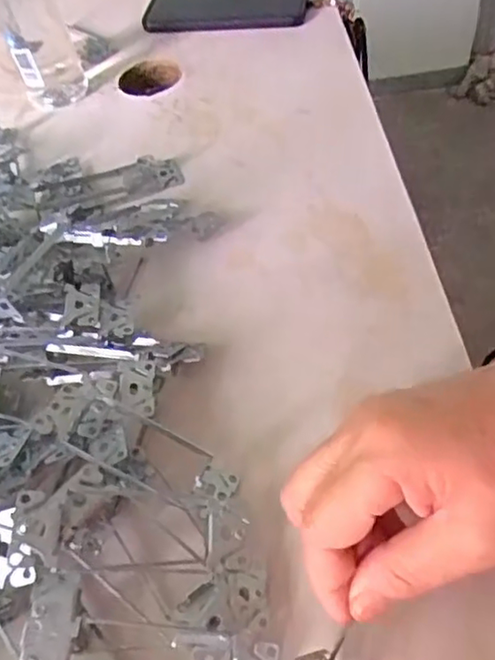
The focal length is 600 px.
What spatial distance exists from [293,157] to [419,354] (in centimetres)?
20.8

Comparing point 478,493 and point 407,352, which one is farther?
point 407,352

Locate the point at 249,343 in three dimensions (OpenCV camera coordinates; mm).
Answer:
(2, 8, 377)

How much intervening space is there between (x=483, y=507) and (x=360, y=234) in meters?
0.24

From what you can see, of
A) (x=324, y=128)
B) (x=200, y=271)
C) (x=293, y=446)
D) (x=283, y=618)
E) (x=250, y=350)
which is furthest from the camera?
(x=324, y=128)

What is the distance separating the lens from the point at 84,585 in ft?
0.95

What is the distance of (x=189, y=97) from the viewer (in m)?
0.54

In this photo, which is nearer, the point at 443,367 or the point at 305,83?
the point at 443,367

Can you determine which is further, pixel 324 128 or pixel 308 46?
pixel 308 46

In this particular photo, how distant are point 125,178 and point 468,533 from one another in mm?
358

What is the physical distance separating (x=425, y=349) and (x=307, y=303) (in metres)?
0.08

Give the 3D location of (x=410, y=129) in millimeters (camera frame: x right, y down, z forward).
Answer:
(424, -520, 1555)

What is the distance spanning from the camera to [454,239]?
1345 mm

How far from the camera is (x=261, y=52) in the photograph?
22.07 inches

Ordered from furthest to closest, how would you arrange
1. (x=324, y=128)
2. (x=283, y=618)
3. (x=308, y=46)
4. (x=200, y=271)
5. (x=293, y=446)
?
(x=308, y=46), (x=324, y=128), (x=200, y=271), (x=293, y=446), (x=283, y=618)

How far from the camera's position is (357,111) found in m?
0.49

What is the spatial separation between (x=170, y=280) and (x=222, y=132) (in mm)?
161

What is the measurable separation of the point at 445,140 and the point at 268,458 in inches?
57.43

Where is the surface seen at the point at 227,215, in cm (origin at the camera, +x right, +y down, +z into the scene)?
(-1.4, -8.4, 44.4)

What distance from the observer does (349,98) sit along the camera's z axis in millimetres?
504

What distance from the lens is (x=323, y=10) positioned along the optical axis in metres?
0.59

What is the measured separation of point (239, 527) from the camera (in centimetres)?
29.0

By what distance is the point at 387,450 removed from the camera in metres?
0.22
